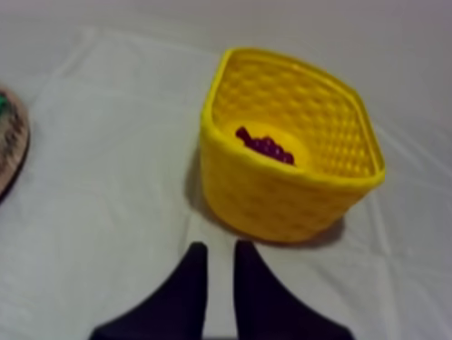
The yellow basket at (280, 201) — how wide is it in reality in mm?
The width of the yellow basket at (280, 201) is 164 mm.
